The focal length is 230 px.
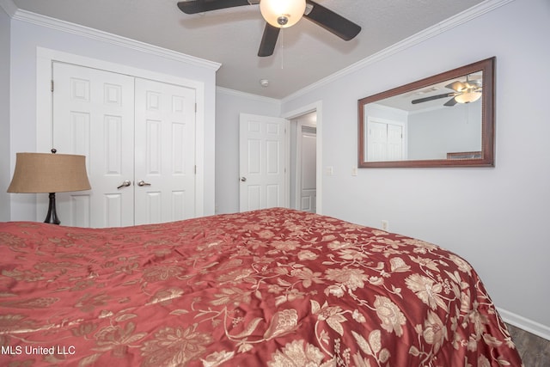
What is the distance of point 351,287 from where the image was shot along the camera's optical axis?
2.39ft

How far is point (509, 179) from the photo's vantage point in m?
1.76

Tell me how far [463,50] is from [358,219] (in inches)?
77.0

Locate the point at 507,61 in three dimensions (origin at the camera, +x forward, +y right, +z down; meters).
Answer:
(1.76, 1.78, -0.94)

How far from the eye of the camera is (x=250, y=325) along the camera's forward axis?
22.0 inches

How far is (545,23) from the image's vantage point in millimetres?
1608

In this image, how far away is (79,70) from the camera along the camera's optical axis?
7.46 ft

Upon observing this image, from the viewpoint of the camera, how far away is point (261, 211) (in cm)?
203

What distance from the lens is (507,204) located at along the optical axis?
1.78m

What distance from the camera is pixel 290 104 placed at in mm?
4137

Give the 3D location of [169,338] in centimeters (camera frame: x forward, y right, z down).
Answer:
(50, -23, 34)

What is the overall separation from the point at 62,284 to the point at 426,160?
270 centimetres

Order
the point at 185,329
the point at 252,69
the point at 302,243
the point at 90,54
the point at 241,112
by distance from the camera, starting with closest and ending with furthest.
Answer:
the point at 185,329
the point at 302,243
the point at 90,54
the point at 252,69
the point at 241,112

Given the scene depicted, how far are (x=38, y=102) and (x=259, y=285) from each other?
9.01 ft

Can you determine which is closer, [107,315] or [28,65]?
[107,315]

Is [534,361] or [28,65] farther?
[28,65]

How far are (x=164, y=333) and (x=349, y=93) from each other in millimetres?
3195

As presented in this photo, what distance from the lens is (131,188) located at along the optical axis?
255 cm

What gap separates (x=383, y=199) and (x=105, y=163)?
3.08 meters

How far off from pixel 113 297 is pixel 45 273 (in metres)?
0.37

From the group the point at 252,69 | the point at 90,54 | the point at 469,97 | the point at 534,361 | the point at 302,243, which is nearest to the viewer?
the point at 302,243

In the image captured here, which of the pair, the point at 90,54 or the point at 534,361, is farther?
the point at 90,54

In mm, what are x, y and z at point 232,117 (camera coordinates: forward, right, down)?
(3912, -724, -1127)
